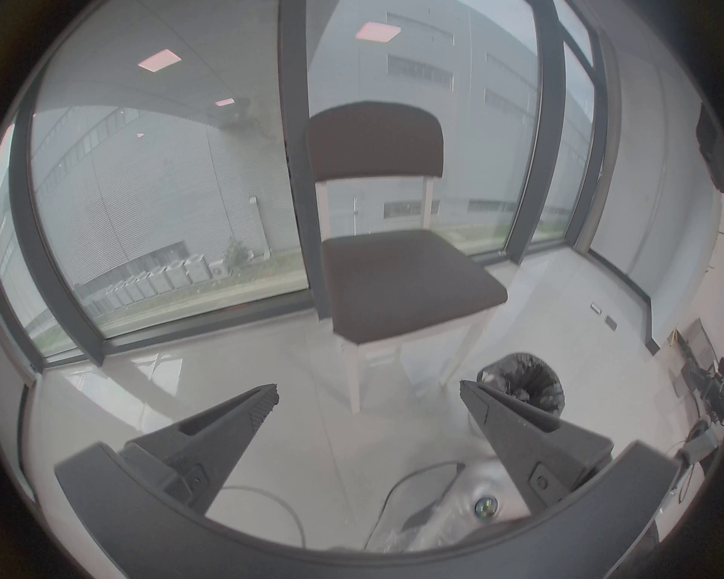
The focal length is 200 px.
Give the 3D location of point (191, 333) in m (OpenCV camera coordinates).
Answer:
(-0.810, 0.201, 0.724)

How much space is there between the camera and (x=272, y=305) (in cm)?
83.0

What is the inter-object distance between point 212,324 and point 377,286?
0.833 metres

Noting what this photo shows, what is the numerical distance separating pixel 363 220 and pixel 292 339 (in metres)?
0.593

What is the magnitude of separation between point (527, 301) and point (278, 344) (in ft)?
4.458

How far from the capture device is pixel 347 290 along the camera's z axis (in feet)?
1.146

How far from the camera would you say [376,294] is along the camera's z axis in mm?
339

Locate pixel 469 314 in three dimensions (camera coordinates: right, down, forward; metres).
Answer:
(0.192, 0.043, 0.327)

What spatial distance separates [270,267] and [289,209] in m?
0.256

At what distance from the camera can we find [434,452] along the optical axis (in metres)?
0.448

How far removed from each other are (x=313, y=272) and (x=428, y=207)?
0.445 m

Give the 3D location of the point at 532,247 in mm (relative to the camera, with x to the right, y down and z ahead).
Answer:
(1583, -407, 1452)

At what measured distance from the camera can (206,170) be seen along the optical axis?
47.2 cm

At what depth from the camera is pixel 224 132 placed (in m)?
0.418

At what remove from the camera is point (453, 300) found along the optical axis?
33.1 centimetres

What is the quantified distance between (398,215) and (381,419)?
2.679 ft

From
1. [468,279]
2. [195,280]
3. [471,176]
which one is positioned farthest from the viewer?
[471,176]

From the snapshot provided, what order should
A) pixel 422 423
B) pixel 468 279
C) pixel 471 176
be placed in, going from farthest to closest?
pixel 471 176 > pixel 422 423 > pixel 468 279

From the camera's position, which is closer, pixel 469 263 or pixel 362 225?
pixel 469 263

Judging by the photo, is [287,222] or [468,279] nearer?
[468,279]

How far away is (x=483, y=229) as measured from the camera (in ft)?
3.702

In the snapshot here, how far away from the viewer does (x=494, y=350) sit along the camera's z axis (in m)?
0.720
